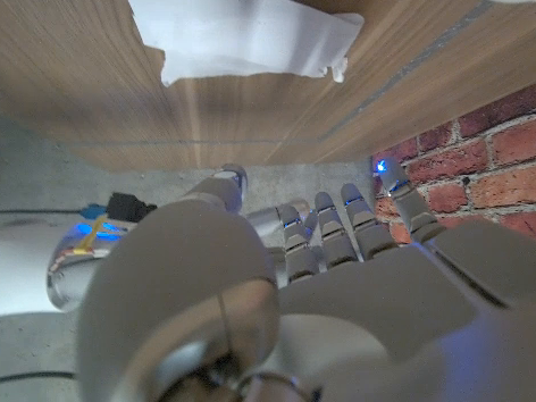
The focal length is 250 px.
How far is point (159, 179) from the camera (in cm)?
67.4
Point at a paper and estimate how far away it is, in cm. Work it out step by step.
Position in the image: (244, 39)
Edge pixels: (142, 39), (354, 39)
Span in the image = 354 - 142 = 212 px
True span ≈ 19.4 cm
Distance from the camera = focal length * true span / span in the image = 250 * 19.4 / 212 = 22.9 cm
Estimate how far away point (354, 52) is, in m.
0.27
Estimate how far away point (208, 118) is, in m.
0.39
